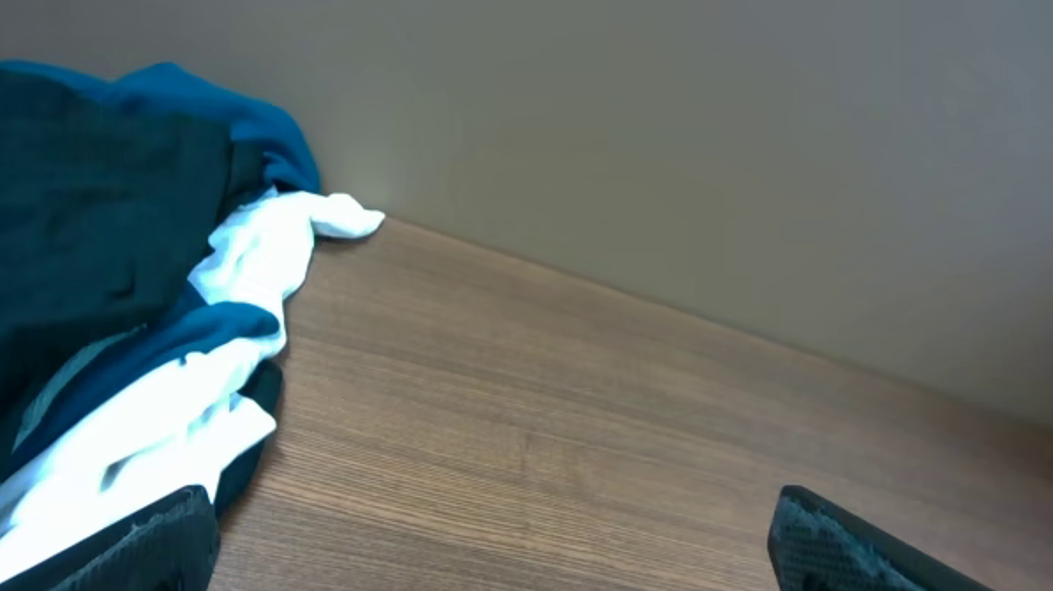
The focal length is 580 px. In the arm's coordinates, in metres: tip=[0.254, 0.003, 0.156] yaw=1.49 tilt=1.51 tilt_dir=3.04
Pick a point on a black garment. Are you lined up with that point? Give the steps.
Black garment: pixel (87, 193)
Going straight down, the gripper lands: below the picture
Gap right in the picture ≈ -0.223 m
Gap up in the picture ≈ 0.267 m
Picture right, in the arm's axes = (cos(yaw), sin(yaw)) = (cos(1.49), sin(1.49)) = (0.081, 0.997)
Picture up, in the arm's axes = (-sin(yaw), cos(yaw)) = (-0.997, 0.081)
Move = gap right × picture right + gap up × picture up = -0.223 × (0.081, 0.997) + 0.267 × (-0.997, 0.081) = (-0.284, -0.201) m
Goal = tip + move = (0.254, 0.003) + (-0.284, -0.201) = (-0.030, -0.198) m
Distance to move = √((-0.284)² + (-0.201)²) = 0.348 m
Lined up (within 0.02 m)? 0.348 ≥ 0.02, so no
